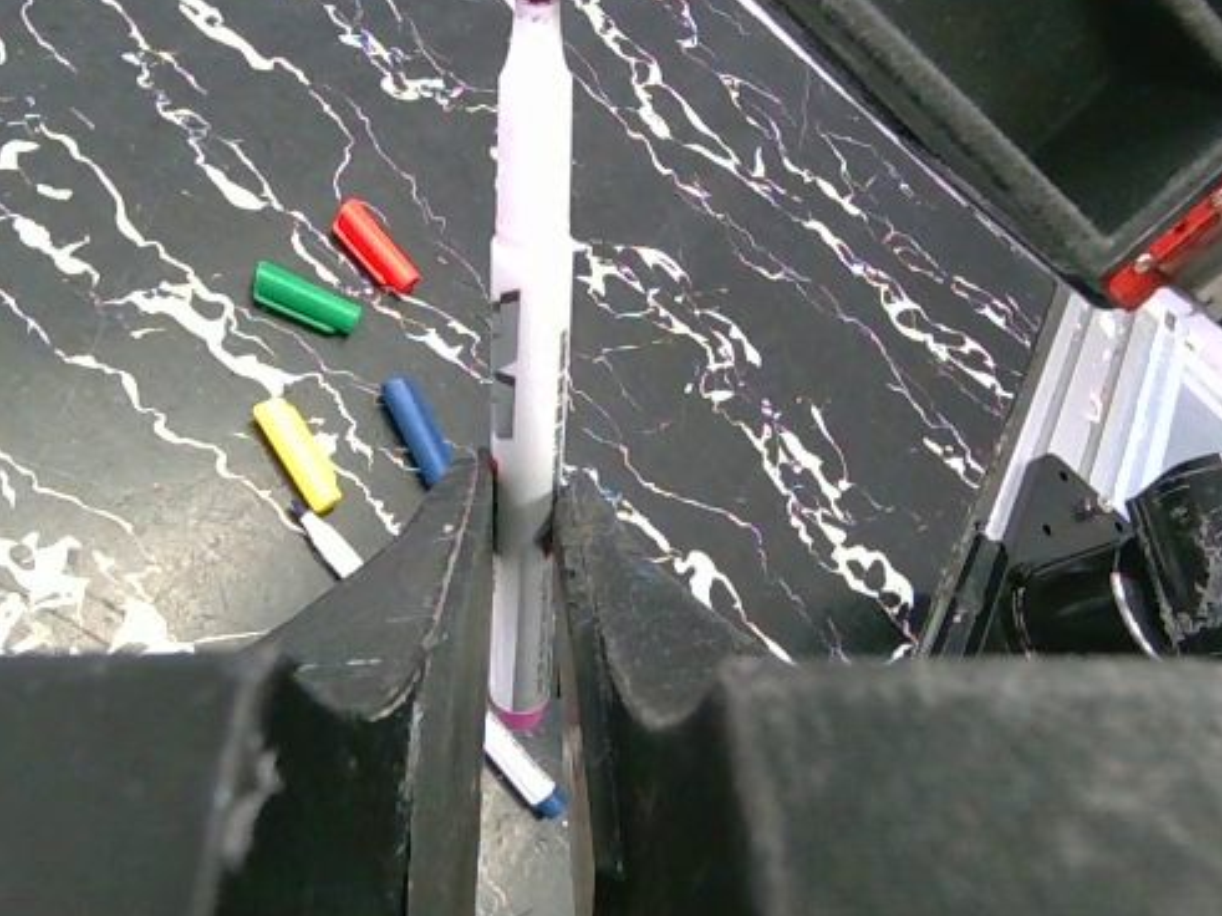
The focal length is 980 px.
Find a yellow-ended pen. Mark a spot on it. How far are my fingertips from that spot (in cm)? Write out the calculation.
Where the fingertips would meet: pixel (522, 494), depth ≈ 14.9 cm
Yellow-ended pen: pixel (279, 419), depth ≈ 33.6 cm
Forward = object depth − fingertip depth = 33.6 − 14.9 = 18.7 cm
Right of the fingertips ≈ -8.6 cm
Down from the fingertips ≈ -0.2 cm
Total distance = √(forward² + right² + down²) = √(18.7² + (-8.6)² + (-0.2)²) = 20.6 cm
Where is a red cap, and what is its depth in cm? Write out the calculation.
Position in the image: (357, 227)
Opposite edges: (340, 209), (410, 290)
Size in pixels = √((410 − 340)² + (290 − 209)²) = 107 px
Physical size ≈ 4.2 cm
Distance = focal length × physical size / size in pixels = 980 × 4.2 / 107 = 38.5 cm
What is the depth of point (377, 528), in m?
0.343
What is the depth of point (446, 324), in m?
0.394
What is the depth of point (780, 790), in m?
0.032
